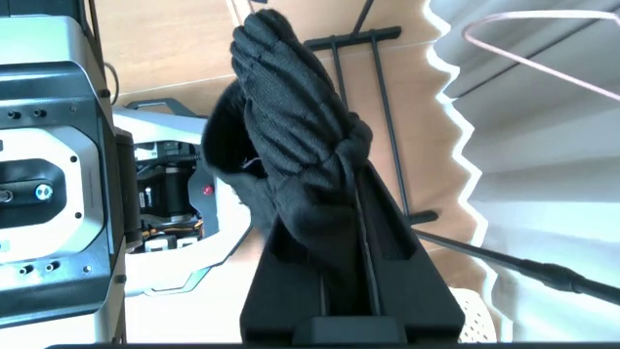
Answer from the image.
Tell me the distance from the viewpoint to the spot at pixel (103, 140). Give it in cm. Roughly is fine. It's 37cm away.
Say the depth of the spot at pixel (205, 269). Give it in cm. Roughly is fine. Roughly 98cm from the viewpoint.
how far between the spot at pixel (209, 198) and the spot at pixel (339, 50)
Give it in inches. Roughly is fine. Roughly 31in.
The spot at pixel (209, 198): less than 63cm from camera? No.
